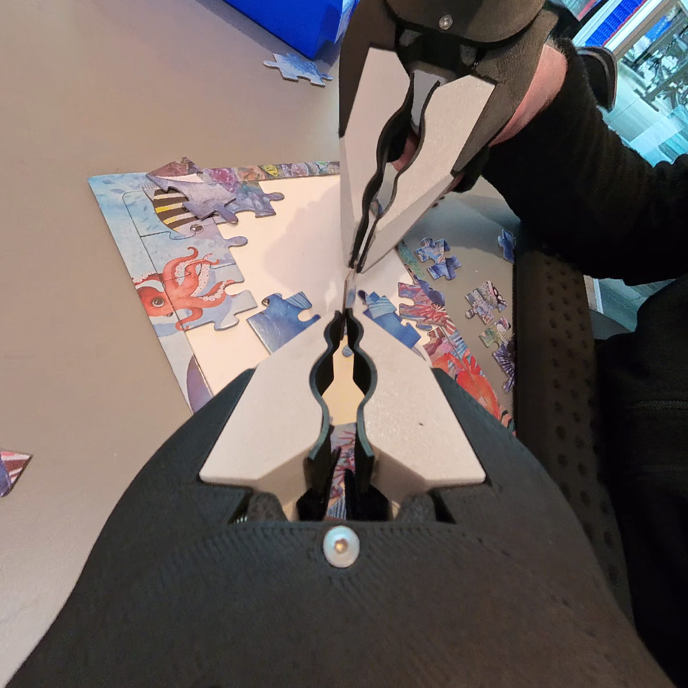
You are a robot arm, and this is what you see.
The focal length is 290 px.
What's the camera's distance to the point at x=54, y=362? Answer in a sentence. Answer: It's roughly 14.7 cm from the lens.
what depth is the point at x=117, y=416 at
Tell me briefly. Answer: About 14.9 cm from the camera.
From the camera, how far is the point at x=30, y=94? Tell me briefly. Answer: Roughly 18.9 cm.
Where along the depth axis is the point at x=566, y=34, counting from the camera? Tell me briefly. Answer: 138.2 cm.
Can you tell if the point at x=366, y=648 is closer to the camera than the point at x=581, y=135? Yes or no? Answer: yes
i need the depth for the point at x=675, y=647
Tell me briefly. Answer: About 21.3 cm.
